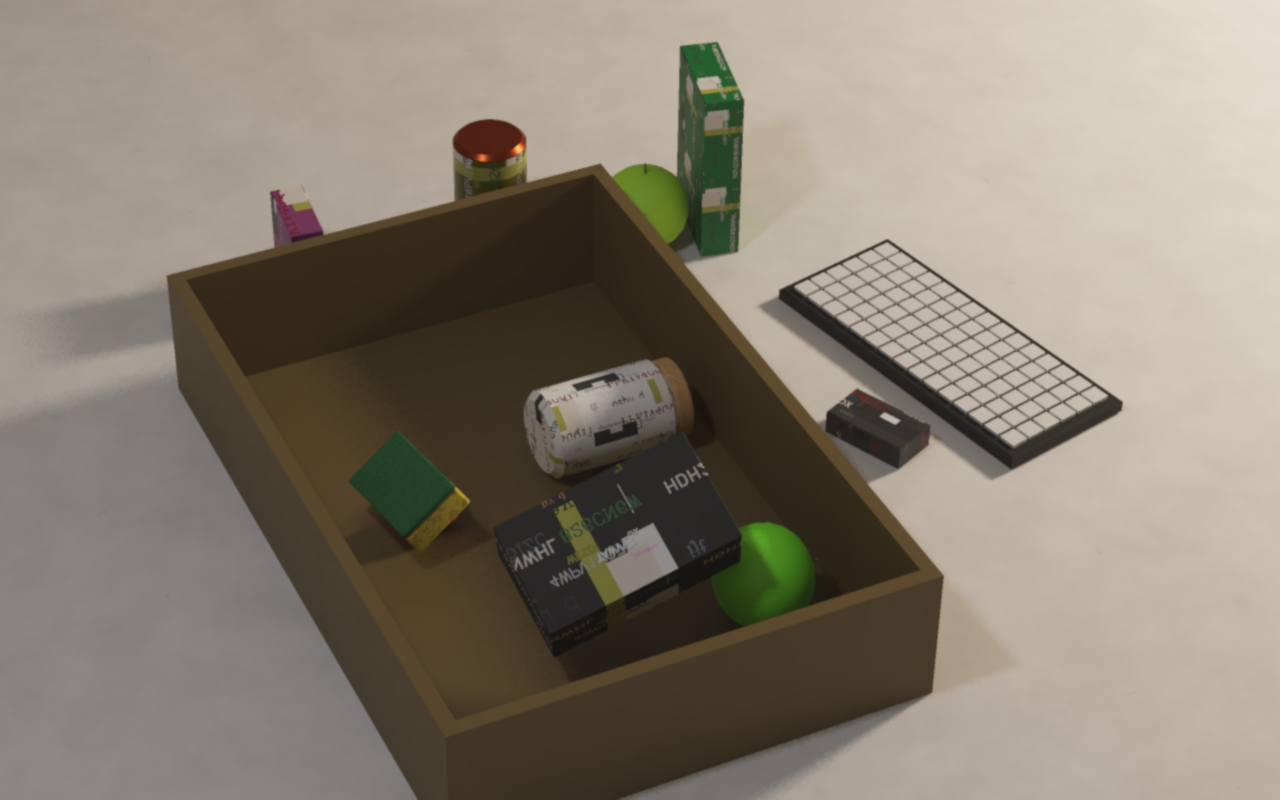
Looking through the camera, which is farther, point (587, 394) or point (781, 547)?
point (587, 394)

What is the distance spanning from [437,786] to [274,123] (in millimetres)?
962

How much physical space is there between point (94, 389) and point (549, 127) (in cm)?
56.3

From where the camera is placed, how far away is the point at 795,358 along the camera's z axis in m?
2.646

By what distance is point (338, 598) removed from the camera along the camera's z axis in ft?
7.484

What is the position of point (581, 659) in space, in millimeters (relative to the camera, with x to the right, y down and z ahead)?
(-45, 200, 2339)

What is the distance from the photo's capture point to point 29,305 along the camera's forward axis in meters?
2.693

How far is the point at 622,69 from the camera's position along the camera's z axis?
301.1 centimetres

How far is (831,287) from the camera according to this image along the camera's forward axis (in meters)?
2.700

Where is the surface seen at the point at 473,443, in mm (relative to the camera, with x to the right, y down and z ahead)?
(-140, 37, 2544)

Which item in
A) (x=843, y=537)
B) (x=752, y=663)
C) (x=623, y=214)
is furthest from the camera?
(x=623, y=214)

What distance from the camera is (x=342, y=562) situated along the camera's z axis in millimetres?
2248

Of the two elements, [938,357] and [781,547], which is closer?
[781,547]

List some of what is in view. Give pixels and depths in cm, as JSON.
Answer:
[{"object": "keyboard", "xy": [951, 353], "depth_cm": 262.6}, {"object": "box", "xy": [618, 544], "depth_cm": 225.7}]

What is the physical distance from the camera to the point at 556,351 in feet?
8.676

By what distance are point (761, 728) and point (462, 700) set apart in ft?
0.758

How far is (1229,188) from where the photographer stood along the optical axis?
286.0 cm

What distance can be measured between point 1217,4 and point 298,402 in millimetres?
1116
